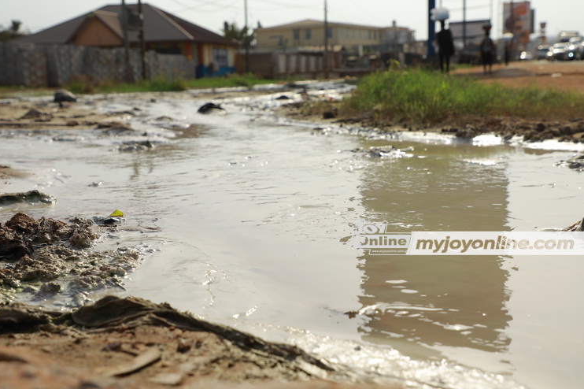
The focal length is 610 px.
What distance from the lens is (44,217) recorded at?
3.46m

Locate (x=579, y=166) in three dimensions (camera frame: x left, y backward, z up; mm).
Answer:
(-2455, -5173, 238)

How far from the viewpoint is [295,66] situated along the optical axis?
4249cm

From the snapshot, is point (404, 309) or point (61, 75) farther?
point (61, 75)

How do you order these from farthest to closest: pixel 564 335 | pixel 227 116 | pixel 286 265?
pixel 227 116, pixel 286 265, pixel 564 335

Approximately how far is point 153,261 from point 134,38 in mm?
38088

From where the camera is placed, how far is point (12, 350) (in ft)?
5.54

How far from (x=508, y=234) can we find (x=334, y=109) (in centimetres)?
801

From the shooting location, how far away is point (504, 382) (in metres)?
1.74

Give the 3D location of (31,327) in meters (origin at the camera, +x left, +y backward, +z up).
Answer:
(0.84, -1.98, -0.43)

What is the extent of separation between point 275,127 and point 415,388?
8.25m

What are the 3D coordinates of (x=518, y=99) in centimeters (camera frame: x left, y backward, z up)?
(-332, -890, 139)

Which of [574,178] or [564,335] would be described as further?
[574,178]

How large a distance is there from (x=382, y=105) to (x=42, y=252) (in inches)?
282

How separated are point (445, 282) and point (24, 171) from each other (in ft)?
14.4

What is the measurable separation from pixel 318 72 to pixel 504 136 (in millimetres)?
27574

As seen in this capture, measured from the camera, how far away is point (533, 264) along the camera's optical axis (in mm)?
2766

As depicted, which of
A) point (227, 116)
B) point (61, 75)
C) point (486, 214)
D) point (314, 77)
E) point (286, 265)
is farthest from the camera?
point (314, 77)

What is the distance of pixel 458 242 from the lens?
10.3ft

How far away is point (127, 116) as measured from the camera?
1185 centimetres

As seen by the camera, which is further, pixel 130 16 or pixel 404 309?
pixel 130 16

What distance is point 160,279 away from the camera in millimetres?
2615

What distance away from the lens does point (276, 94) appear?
765 inches
